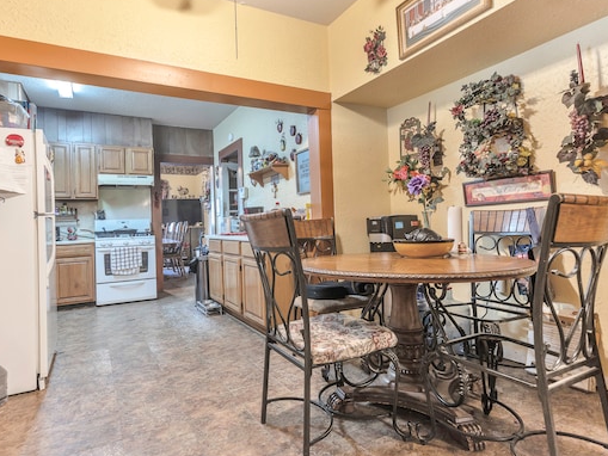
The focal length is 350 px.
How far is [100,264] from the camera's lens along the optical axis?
4.28 m

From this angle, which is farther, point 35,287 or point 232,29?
point 232,29

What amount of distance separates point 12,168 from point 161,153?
361cm

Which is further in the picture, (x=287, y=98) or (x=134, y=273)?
(x=134, y=273)

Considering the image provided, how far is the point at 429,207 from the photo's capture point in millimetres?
3009

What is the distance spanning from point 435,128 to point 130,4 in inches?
97.1

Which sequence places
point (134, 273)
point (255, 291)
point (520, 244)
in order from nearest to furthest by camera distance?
point (520, 244)
point (255, 291)
point (134, 273)

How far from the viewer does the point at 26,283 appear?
77.3 inches

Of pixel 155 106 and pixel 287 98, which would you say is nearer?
pixel 287 98

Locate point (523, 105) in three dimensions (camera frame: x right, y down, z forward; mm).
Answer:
(1432, -810, 2386)

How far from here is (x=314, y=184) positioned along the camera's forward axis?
3.09 m

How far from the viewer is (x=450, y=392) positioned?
5.80ft

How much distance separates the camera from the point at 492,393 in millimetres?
1832

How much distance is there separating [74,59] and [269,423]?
242 centimetres

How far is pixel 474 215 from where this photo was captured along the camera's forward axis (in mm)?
2550

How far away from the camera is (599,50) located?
206 centimetres

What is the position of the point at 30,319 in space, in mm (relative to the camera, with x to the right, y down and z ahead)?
(-1656, 551, 1976)

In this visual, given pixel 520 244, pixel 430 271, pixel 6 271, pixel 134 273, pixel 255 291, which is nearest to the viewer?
pixel 430 271

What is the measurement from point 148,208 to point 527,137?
4707 millimetres

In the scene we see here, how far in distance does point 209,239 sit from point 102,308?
5.44ft

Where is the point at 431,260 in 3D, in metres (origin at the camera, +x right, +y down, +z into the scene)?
(0.59, 0.15, 1.69)

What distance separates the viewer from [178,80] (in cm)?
239

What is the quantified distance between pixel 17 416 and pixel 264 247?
1659mm
